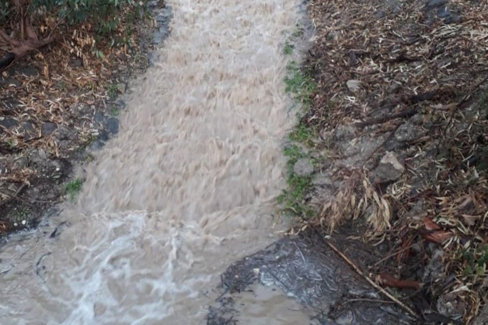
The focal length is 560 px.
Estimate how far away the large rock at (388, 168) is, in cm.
431.6
